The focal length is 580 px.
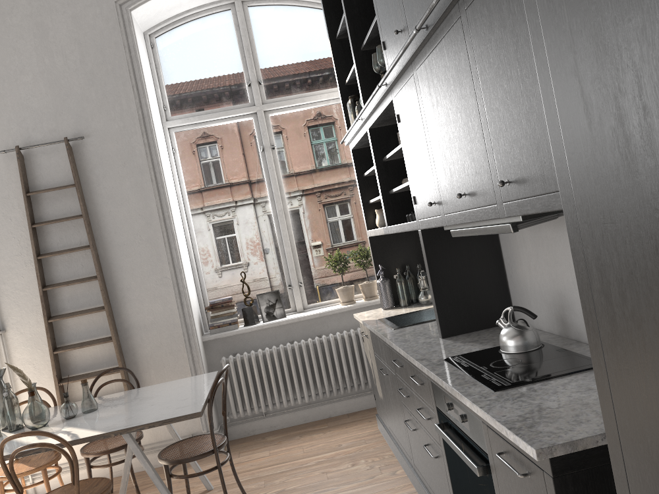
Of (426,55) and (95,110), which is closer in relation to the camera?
(426,55)

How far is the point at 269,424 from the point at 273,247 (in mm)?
1595

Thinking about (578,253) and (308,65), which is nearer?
(578,253)

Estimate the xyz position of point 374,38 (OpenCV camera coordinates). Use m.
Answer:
(0.28, -1.29, 3.62)

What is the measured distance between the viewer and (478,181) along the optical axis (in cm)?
212

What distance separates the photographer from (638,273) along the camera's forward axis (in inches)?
38.0

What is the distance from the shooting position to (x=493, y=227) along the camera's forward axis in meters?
2.13

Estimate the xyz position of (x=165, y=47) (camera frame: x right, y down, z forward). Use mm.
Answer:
(-1498, -1823, 5351)

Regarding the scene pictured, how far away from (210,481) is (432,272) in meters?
2.45

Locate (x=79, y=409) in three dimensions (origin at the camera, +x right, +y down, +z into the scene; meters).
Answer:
(-1.68, 1.09, 3.91)

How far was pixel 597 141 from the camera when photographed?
1.01 m

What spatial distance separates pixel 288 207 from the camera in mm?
5458

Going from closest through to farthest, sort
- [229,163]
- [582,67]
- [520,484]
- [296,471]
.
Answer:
[582,67]
[520,484]
[296,471]
[229,163]

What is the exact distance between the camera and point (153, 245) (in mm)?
4833

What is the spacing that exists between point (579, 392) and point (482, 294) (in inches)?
49.2

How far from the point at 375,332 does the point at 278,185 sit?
2.16 meters

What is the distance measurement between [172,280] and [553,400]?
3.60 metres

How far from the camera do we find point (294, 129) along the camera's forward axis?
5.47m

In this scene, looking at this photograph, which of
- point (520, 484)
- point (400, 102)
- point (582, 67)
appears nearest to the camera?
point (582, 67)

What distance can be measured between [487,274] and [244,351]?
2746 millimetres

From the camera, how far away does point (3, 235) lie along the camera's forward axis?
4.71 metres

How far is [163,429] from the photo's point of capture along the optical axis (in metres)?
4.83

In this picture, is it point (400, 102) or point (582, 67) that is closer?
point (582, 67)
